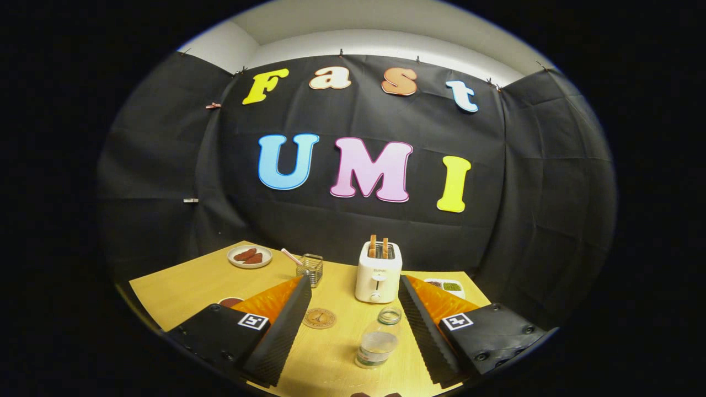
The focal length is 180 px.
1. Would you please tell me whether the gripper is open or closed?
The gripper is open.
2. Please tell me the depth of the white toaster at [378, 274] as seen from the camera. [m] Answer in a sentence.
The camera is 0.442m from the white toaster at [378, 274].
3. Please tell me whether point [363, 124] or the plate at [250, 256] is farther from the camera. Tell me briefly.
Point [363, 124].
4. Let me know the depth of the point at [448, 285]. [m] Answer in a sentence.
It's 0.531m away.
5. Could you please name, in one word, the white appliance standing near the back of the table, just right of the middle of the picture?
Toaster
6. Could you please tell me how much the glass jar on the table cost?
I'm afraid the photo can't tell me how much the jar cost.
